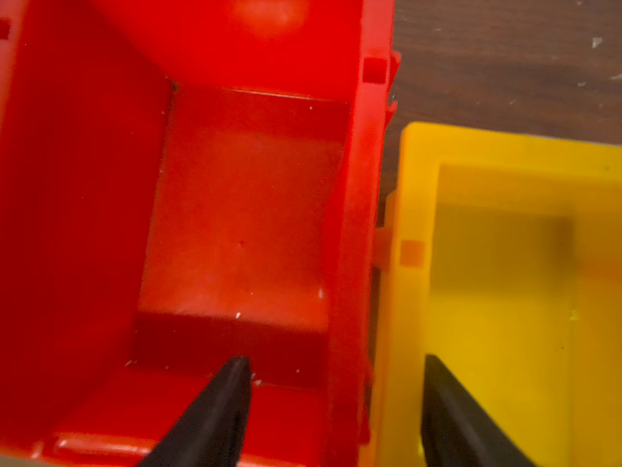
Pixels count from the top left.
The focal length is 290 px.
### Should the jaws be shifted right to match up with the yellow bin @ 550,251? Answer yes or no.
yes

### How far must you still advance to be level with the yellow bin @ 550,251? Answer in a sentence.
Measured along the approach axis, the fingertips are short of the yellow bin @ 550,251 by 7.5cm.

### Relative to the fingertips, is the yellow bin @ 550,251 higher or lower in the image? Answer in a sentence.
In the image, the yellow bin @ 550,251 appears higher than the fingertips.

